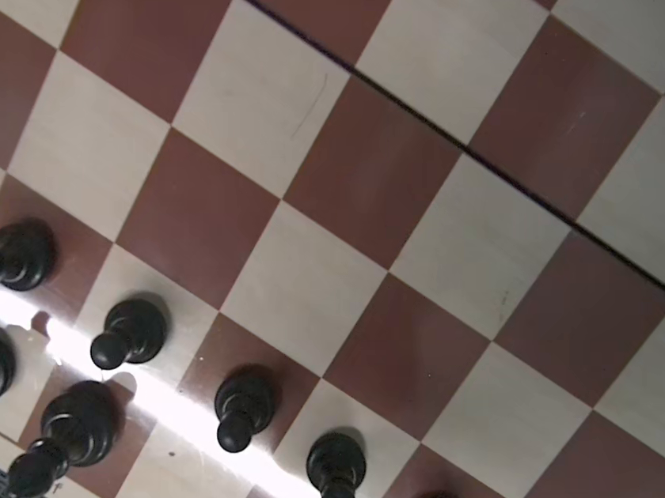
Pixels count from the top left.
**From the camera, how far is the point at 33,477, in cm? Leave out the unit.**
10.6

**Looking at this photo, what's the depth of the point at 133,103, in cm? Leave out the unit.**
13.0

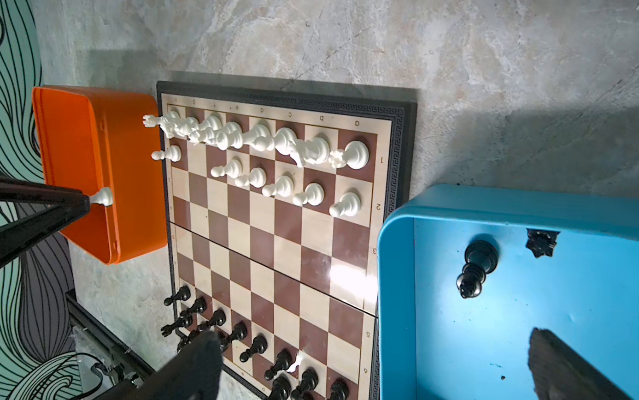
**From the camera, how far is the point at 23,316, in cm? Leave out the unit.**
73.3

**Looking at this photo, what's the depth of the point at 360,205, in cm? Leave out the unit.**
22.2

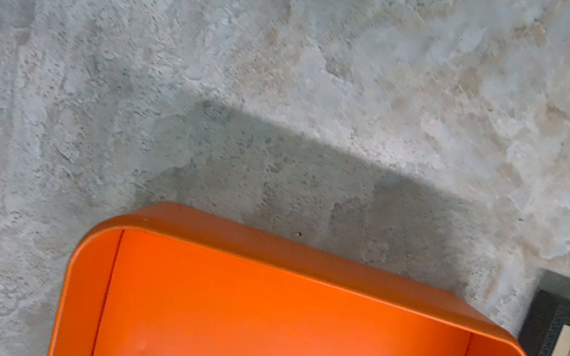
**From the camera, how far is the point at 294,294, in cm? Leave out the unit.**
20.5

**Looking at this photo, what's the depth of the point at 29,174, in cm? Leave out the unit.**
20.5

